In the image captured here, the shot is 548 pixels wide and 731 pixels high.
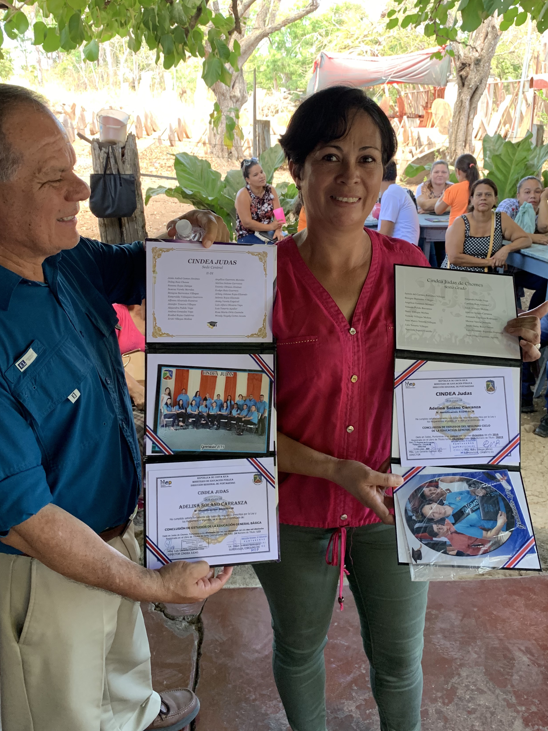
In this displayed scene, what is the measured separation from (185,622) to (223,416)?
1.53 m

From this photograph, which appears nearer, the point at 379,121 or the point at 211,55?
the point at 379,121

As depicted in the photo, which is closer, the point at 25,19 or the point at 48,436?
the point at 48,436

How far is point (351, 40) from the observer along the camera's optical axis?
20.2 metres

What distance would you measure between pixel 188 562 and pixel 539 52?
1013 inches

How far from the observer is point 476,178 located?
6914 mm

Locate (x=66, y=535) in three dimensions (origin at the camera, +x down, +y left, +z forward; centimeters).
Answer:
(33, 40, 116)

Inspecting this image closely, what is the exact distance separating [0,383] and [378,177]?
37.7 inches

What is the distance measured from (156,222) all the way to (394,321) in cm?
1104

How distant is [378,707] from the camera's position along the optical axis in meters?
1.73

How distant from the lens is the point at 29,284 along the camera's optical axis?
125 centimetres

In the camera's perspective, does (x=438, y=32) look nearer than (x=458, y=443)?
No

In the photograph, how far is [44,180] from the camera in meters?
1.17

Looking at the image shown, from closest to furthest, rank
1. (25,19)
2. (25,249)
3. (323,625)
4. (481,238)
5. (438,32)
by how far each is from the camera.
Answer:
(25,249)
(323,625)
(25,19)
(438,32)
(481,238)

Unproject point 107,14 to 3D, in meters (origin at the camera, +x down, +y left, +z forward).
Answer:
(-1.54, 0.73, 2.54)

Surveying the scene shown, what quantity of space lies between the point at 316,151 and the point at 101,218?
271 cm

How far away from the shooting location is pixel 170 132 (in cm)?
1799

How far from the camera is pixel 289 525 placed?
1493 millimetres

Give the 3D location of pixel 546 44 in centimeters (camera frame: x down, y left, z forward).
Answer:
(-1193, -1014, 2112)

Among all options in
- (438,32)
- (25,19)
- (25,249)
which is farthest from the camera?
(438,32)

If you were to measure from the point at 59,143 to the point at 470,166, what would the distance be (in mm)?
6615

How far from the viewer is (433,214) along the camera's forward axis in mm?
7872

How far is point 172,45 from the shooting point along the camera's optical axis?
2263mm
